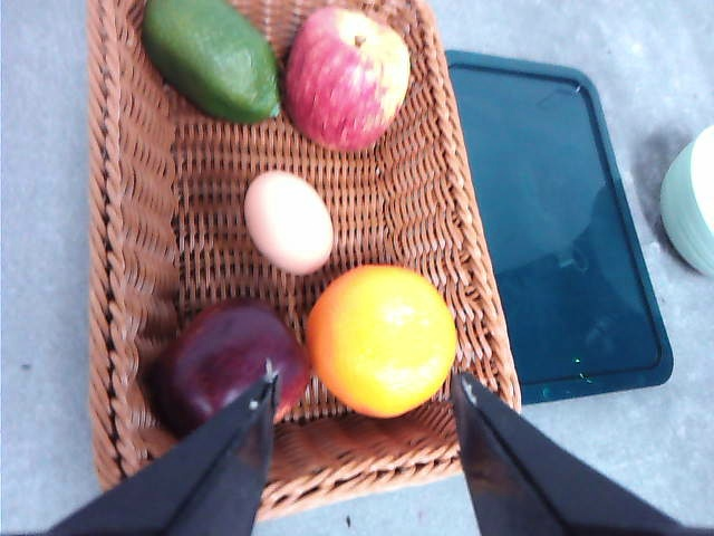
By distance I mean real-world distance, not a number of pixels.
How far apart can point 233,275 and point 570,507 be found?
24.2 centimetres

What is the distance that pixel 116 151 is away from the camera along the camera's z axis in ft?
0.757

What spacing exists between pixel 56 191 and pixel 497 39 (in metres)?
0.357

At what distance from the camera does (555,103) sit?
433mm

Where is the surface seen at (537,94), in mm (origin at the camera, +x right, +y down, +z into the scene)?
(139, -145, 428)

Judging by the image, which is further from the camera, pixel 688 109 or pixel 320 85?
pixel 688 109

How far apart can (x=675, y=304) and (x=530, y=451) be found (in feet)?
1.305

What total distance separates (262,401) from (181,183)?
0.216 metres

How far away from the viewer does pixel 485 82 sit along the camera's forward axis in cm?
41.1

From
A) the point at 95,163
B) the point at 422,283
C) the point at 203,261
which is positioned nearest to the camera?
the point at 95,163

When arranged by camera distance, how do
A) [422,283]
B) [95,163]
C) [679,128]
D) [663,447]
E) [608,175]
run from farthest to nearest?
[679,128], [608,175], [663,447], [422,283], [95,163]

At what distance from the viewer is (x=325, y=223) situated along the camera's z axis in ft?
0.900

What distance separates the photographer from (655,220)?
0.439 m

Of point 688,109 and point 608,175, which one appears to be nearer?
point 608,175

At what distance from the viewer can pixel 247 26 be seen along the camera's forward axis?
0.905ft

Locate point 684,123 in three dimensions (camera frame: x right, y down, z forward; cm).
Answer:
(30.3, -13.9, 49.3)

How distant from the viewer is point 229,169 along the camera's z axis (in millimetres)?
307

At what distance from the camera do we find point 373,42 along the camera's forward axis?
28.3 centimetres

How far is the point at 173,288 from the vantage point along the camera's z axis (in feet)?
0.878

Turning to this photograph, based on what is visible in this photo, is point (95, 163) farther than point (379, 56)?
No

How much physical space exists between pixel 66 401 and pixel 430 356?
18.0cm

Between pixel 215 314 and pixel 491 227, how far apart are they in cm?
22.0

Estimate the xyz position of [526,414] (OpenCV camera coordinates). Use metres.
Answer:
(0.103, 0.098, 0.339)
